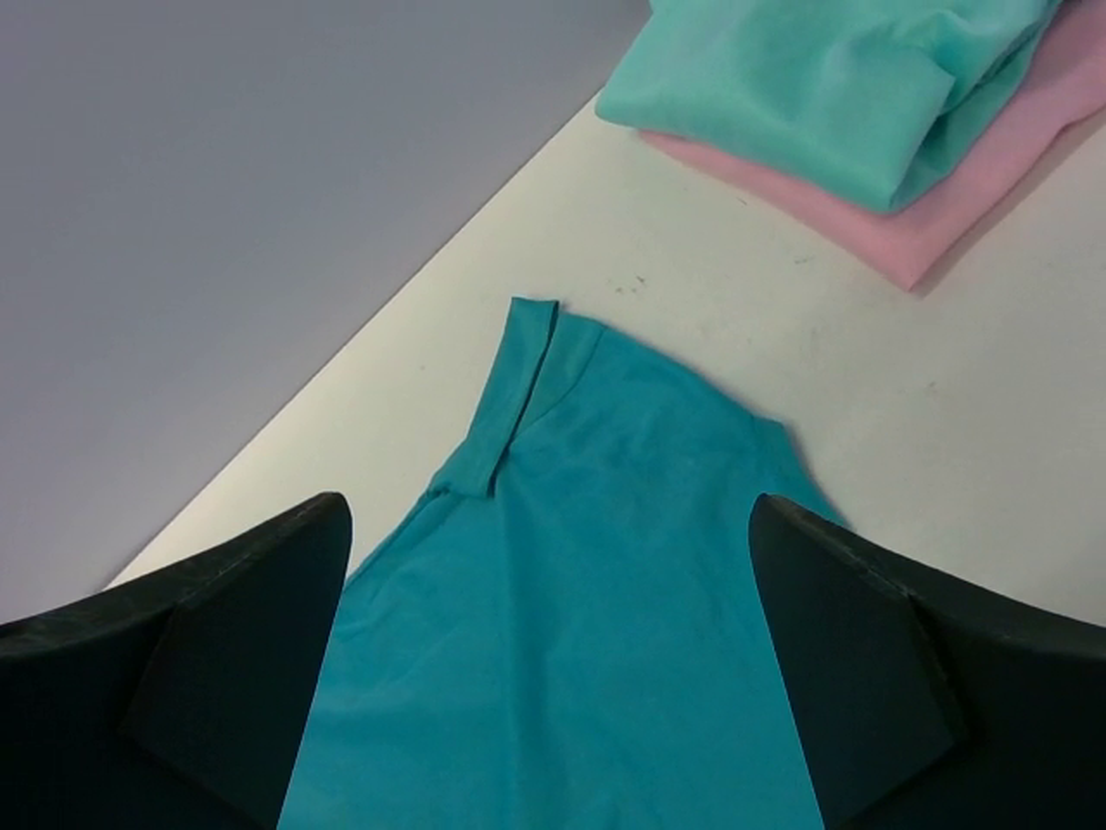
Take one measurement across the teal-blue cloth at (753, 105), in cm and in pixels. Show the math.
Actual size ≈ 23.5 cm
Endpoints: (598, 105), (1004, 105)
Size in the image = 1004 − 598 = 406 px
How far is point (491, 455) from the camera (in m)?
0.469
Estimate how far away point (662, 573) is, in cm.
37.5
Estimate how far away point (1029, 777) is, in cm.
6.1
